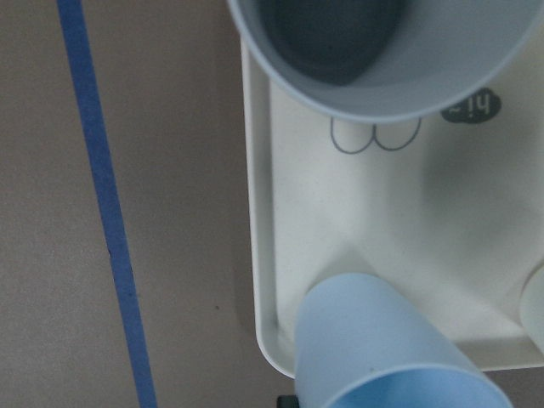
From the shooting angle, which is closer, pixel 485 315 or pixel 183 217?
pixel 183 217

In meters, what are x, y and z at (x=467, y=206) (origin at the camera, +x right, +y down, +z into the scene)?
(0.097, 0.000, 0.197)

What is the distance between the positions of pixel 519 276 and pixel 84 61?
0.782ft

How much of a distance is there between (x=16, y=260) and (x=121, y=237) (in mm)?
54

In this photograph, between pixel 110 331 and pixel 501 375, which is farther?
pixel 501 375

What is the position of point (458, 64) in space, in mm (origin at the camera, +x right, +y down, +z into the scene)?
(51, -39, 107)

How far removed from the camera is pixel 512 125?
7.25 inches

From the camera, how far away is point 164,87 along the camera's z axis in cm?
17.2

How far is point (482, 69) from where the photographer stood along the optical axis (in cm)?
9.7

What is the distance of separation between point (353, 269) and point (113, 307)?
12.6 centimetres

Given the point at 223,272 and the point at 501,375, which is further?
the point at 501,375

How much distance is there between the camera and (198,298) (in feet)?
0.681

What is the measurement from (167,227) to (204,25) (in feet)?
0.306

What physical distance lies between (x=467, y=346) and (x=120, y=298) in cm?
19.4

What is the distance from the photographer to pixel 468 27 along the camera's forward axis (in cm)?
11.2

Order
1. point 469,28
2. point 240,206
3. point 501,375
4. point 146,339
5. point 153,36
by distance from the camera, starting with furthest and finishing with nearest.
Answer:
point 501,375 > point 146,339 > point 240,206 > point 153,36 > point 469,28

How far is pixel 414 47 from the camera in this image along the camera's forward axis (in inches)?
5.38

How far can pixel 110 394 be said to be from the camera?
224 mm

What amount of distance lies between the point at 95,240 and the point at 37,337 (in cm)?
6.7

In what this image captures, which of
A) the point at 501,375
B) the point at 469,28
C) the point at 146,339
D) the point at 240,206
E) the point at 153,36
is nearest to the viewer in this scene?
the point at 469,28

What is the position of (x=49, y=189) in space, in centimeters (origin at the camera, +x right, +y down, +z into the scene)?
(-10.4, -0.8, 18.4)

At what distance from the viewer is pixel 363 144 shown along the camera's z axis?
183mm

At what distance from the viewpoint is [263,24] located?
0.524 ft
